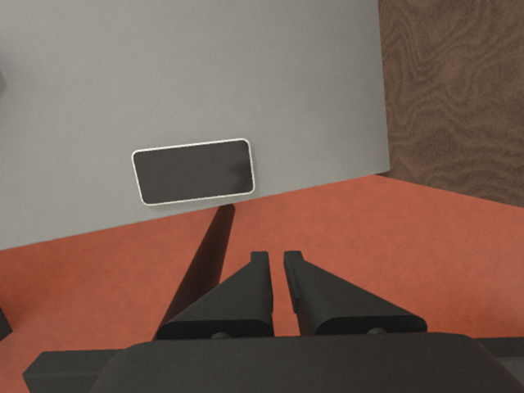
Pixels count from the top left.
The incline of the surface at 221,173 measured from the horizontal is 0°.
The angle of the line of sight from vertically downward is 13°.
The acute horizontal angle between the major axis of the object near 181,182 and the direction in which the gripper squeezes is 7°.
